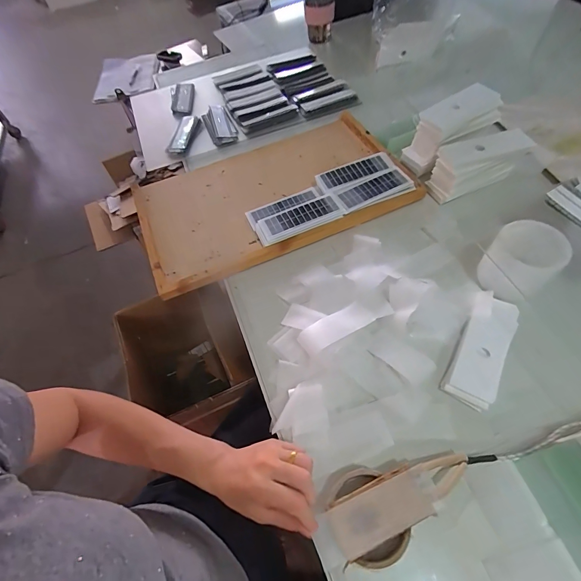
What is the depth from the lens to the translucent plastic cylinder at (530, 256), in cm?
48.7
